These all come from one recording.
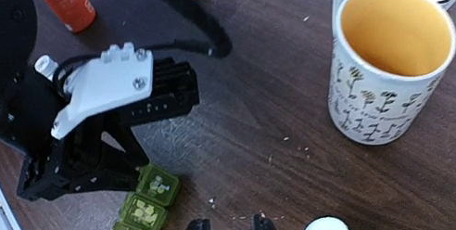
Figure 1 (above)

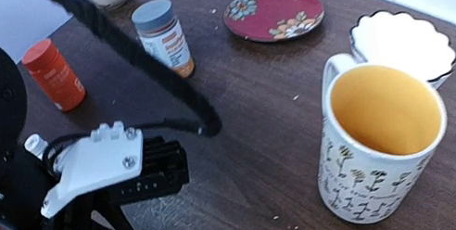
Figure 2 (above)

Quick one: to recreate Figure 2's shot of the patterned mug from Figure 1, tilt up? yes
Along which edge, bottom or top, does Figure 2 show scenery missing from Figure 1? top
